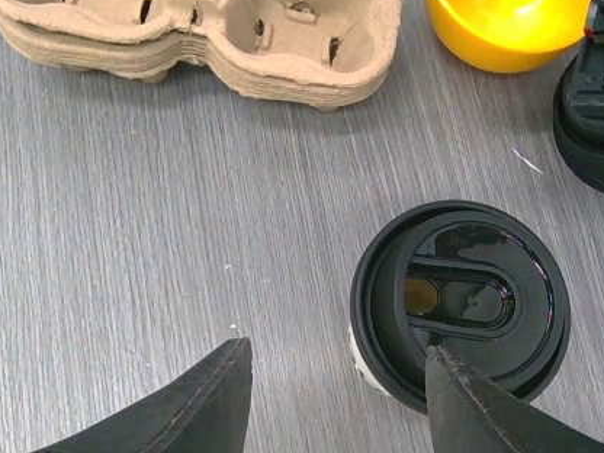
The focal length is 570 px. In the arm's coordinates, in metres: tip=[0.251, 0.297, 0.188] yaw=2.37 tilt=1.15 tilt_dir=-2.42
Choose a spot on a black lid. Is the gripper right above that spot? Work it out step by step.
Black lid: at (458, 278)
Going straight down, the gripper lands at: (290, 405)
Offset right in the image ≈ 0.054 m
Offset up in the image ≈ 0.040 m
Image right, in the arm's axes = (cos(yaw), sin(yaw)) = (cos(2.37), sin(2.37)) = (-0.717, 0.697)
Image up, in the arm's axes = (-sin(yaw), cos(yaw)) = (-0.697, -0.717)
Move = offset right * image right + offset up * image up = 0.054 * (-0.717, 0.697) + 0.040 * (-0.697, -0.717) = (-0.067, 0.009) m
Target = tip + move = (0.251, 0.297) + (-0.067, 0.009) = (0.184, 0.306) m
Distance to move = sqrt((-0.067)^2 + 0.009^2) = 0.068 m
Lined up (within 0.02 m)? 0.068 >= 0.02, so no
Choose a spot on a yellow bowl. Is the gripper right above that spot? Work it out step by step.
Yellow bowl: at (507, 2)
Going straight down, the gripper lands at: (290, 405)
Offset right in the image ≈ 0.132 m
Offset up in the image ≈ 0.258 m
Image right, in the arm's axes = (cos(yaw), sin(yaw)) = (cos(2.37), sin(2.37)) = (-0.717, 0.697)
Image up, in the arm's axes = (-sin(yaw), cos(yaw)) = (-0.697, -0.717)
Move = offset right * image right + offset up * image up = 0.132 * (-0.717, 0.697) + 0.258 * (-0.697, -0.717) = (-0.274, -0.093) m
Target = tip + move = (0.251, 0.297) + (-0.274, -0.093) = (-0.023, 0.204) m
Distance to move = sqrt((-0.274)^2 + (-0.093)^2) = 0.289 m
Lined up (within 0.02 m)? 0.289 >= 0.02, so no
